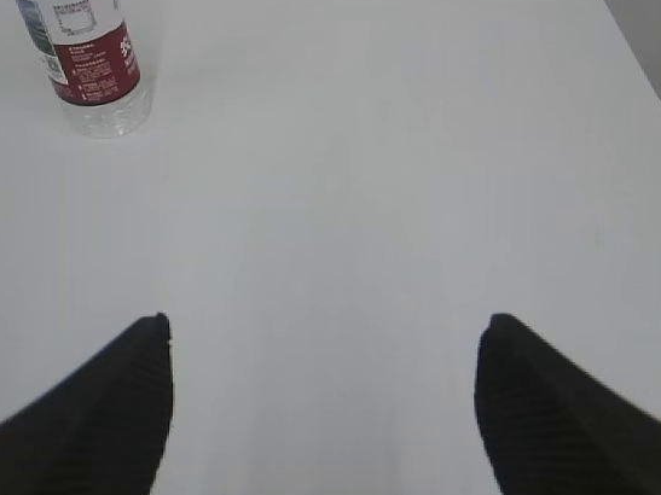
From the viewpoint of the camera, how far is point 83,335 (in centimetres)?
35.5

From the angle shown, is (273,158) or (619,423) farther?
(273,158)

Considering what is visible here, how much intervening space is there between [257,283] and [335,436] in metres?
0.108

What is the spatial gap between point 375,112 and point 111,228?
223mm

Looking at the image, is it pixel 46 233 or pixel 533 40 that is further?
pixel 533 40

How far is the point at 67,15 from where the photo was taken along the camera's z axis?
369 mm

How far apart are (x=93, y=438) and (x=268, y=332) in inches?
10.86

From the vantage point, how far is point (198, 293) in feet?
1.227

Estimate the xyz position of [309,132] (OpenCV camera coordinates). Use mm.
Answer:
(-16, -92, 465)

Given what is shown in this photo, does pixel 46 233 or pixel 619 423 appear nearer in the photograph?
pixel 619 423

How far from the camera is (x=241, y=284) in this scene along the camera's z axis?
378mm

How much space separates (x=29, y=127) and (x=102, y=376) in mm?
438

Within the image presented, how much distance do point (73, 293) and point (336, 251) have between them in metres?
0.168

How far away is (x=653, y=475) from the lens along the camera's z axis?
0.228 feet

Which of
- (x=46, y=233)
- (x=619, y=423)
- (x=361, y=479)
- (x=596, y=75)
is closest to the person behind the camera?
(x=619, y=423)

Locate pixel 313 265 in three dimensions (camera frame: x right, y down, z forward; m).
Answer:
(-0.011, 0.011, 0.389)

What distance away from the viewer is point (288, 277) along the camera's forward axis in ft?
1.257

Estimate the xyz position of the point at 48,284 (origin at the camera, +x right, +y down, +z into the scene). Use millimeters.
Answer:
(-177, 23, 376)

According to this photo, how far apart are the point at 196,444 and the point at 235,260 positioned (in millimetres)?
119

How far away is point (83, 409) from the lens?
0.082 metres

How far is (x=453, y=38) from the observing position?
545 mm

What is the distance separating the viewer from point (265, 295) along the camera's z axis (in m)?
0.374

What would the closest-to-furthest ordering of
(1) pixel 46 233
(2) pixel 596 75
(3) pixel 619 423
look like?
(3) pixel 619 423
(1) pixel 46 233
(2) pixel 596 75
